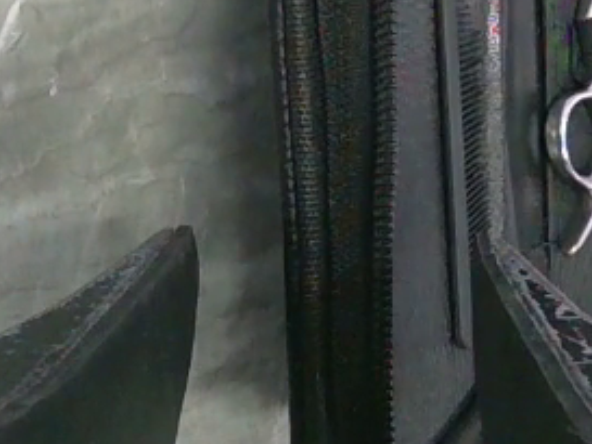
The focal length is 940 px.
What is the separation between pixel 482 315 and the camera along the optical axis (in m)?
0.128

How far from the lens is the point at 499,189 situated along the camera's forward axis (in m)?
0.224

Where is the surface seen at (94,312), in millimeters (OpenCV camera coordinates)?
(-22, 10, 108)

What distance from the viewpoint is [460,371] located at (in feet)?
0.671

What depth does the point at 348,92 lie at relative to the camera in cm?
14.5

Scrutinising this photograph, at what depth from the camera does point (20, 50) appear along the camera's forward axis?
0.546ft

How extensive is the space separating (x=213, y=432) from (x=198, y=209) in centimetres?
4.7

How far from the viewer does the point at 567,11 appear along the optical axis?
0.238 metres

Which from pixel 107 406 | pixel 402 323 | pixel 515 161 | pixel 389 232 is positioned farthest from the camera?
pixel 515 161

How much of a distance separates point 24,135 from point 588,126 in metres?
0.147

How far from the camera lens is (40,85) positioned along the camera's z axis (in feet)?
0.555

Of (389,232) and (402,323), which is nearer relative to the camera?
(389,232)

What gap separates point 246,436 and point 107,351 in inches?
4.31

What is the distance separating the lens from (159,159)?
0.605ft

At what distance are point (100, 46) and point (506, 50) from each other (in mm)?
101

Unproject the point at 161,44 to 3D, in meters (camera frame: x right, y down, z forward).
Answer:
(-0.026, -0.035, 0.182)

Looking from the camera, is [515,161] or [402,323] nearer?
[402,323]

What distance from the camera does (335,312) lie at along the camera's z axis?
15.0 centimetres

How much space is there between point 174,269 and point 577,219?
148 mm

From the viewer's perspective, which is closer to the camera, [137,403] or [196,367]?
[137,403]

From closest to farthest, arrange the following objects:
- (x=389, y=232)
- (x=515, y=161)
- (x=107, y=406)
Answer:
(x=107, y=406) → (x=389, y=232) → (x=515, y=161)

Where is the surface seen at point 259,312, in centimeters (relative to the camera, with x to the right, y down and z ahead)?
(-0.7, 1.9, 20.2)

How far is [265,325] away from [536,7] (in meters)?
0.107
